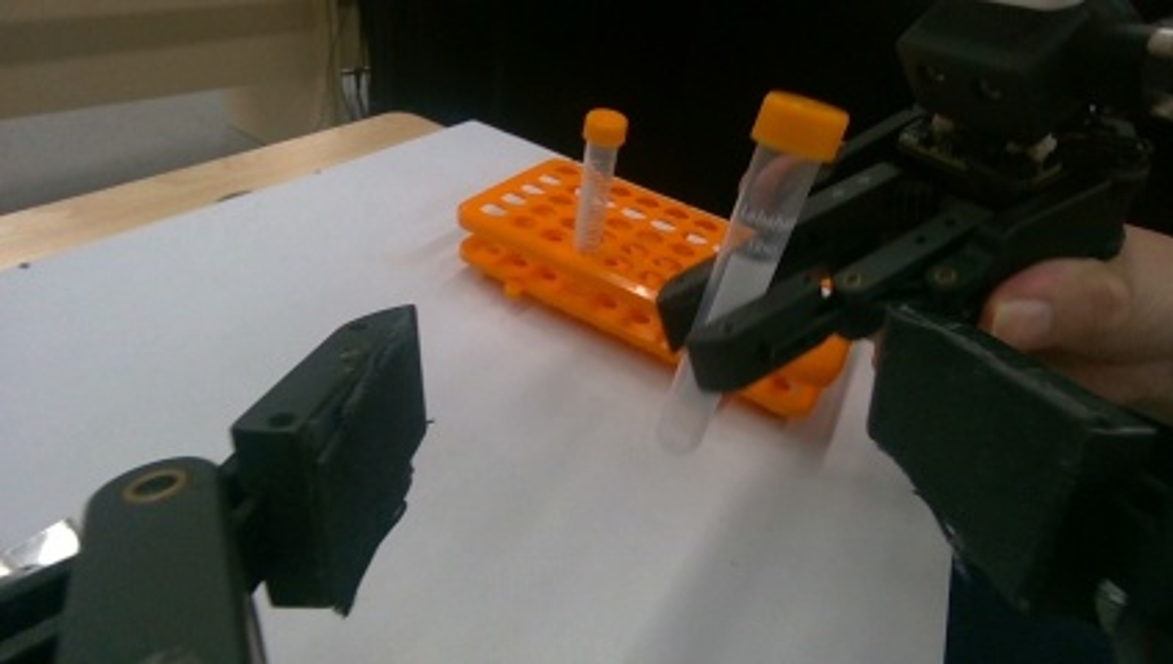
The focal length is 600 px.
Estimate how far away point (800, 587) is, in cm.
25.8
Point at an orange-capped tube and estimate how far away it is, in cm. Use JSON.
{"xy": [604, 128], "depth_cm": 29.8}
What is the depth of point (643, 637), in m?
0.23
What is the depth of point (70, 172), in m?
1.65
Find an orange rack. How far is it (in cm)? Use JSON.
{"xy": [601, 283], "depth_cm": 34.3}
